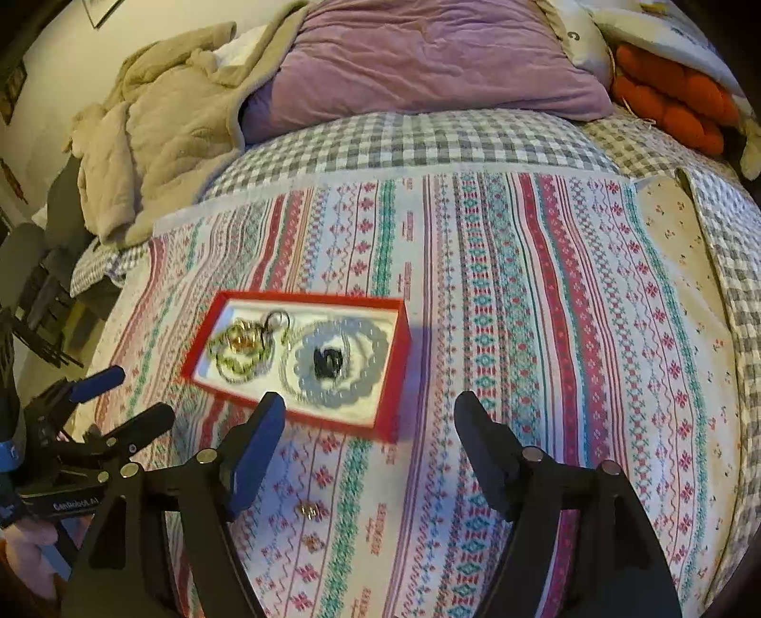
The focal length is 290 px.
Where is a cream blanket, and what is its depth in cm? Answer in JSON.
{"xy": [165, 131], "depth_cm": 48.9}
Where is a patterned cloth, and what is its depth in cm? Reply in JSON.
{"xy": [532, 280], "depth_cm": 24.4}
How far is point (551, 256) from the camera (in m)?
0.248
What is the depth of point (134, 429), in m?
0.118
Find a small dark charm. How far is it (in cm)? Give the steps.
Position in the image: (328, 361)
Opposite edges: (328, 348), (328, 378)
Span in pixels = 378 - 348 = 30 px
Real span ≈ 2.2 cm
Depth = focal length * real span / span in pixels = 290 * 2.2 / 30 = 21.3 cm
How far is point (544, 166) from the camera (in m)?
0.291
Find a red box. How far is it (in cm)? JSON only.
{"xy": [384, 426], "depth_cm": 18.2}
